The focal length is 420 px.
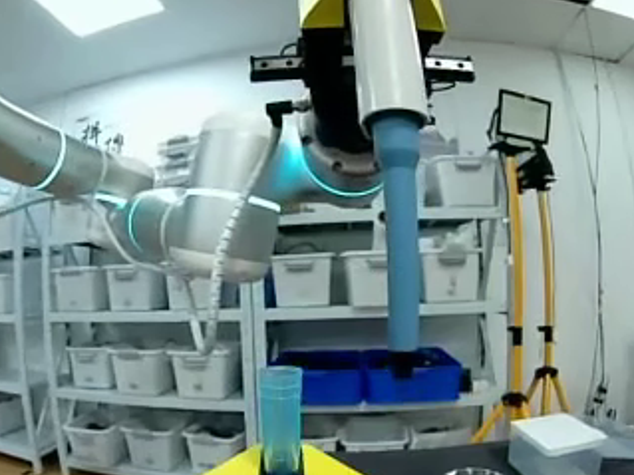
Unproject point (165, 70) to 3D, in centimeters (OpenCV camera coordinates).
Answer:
(-101.0, -118.9, 261.9)

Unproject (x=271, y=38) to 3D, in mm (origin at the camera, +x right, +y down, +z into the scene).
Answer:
(-269, -1295, 2490)

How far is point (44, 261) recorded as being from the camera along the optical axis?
194.8cm

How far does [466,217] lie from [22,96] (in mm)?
3208

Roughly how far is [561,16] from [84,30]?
9.371ft

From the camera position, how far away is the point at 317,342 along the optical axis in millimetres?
2285

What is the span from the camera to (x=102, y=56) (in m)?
2.37

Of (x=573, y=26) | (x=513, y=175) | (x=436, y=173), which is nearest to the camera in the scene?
(x=513, y=175)

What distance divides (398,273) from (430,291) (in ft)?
5.61

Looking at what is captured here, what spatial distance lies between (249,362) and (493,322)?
4.447 ft

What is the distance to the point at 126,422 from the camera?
199.3cm

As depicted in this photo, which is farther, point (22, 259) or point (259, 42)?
point (259, 42)

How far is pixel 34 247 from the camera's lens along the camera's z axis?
2118 mm

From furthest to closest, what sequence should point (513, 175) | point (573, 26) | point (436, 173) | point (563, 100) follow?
point (563, 100) → point (573, 26) → point (436, 173) → point (513, 175)

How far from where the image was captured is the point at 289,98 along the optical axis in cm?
250.5

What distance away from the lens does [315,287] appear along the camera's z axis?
1845mm

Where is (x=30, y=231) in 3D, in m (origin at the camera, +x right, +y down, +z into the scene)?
(-1.706, -0.093, 2.103)

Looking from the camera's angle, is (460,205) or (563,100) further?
(563,100)

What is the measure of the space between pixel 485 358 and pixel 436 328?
333 mm

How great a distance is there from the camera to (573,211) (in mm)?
2266

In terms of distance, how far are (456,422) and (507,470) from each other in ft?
5.63

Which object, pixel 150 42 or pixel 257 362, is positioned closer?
pixel 257 362

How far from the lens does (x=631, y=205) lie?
88.46 inches
